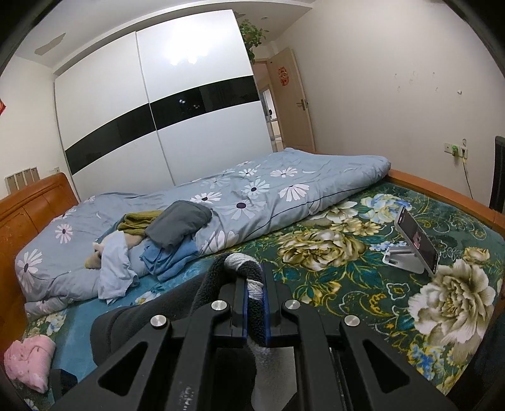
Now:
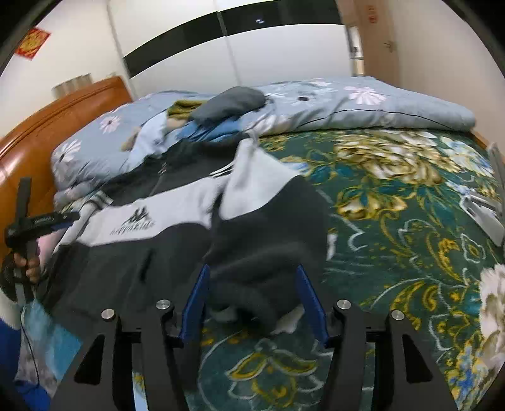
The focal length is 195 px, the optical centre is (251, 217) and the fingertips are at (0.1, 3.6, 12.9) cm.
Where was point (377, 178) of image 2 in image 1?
[316, 271]
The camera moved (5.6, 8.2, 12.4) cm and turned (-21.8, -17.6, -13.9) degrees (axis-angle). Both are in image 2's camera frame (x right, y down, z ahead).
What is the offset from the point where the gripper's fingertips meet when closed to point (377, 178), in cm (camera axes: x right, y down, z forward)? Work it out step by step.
Same point in image 1: (316, 271)
Lens distortion: too large to triangulate
Estimated depth: about 26.3 cm
Right of the camera: about 20.5 cm
Down from the camera: about -6.3 cm
From the fingertips = (right, down, depth) - fingertips = (20.5, -6.3, 26.3) - (0.1, 3.6, 12.9) = (20.4, -9.9, 13.4) cm
Would the fingertips close on that exact spot? no
